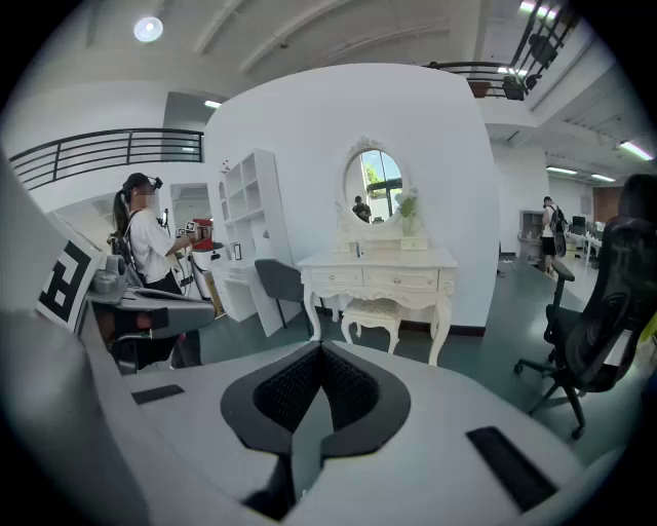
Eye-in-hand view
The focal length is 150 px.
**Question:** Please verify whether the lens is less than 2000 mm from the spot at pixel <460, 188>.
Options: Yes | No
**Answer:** Yes

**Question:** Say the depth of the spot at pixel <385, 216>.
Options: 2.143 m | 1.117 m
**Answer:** 1.117 m

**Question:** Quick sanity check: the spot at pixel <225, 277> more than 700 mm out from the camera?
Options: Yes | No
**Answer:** Yes

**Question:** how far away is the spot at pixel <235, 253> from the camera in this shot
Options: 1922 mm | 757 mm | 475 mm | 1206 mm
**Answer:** 1922 mm

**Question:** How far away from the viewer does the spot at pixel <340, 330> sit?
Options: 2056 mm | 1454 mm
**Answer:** 1454 mm

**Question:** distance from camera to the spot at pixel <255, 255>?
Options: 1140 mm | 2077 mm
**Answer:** 2077 mm

